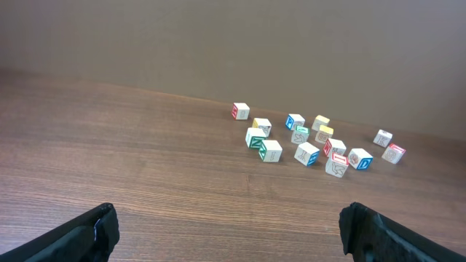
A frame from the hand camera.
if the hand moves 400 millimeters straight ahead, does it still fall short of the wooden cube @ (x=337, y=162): no
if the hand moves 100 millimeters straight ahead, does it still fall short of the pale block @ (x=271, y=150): yes
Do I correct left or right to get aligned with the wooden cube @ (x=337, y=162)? My answer: right.
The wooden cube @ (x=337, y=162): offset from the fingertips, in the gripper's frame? It's 186 millimeters right, 164 millimeters down and 284 millimeters forward in the gripper's frame.
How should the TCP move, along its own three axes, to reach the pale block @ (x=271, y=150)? In gripper coordinates, the offset from the fingertips to the pale block @ (x=271, y=150) is 66 millimeters right, 141 millimeters down and 289 millimeters forward.
